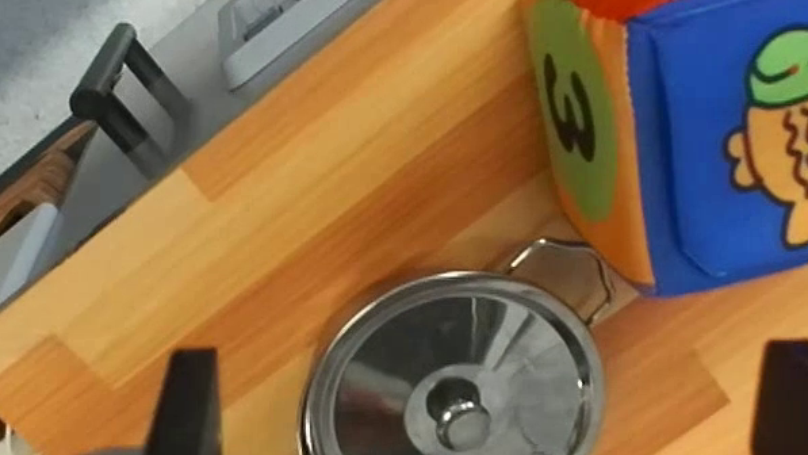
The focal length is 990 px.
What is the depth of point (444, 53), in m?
0.317
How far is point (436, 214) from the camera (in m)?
0.336
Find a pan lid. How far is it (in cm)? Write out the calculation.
Position in the image: (455, 385)
Opposite edges: (303, 408), (601, 408)
Apparent size = 601 − 303 = 298 px
Actual size ≈ 9.9 cm
Depth = focal length × actual size / apparent size = 990 × 9.9 / 298 = 32.9 cm
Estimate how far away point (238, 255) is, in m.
0.338
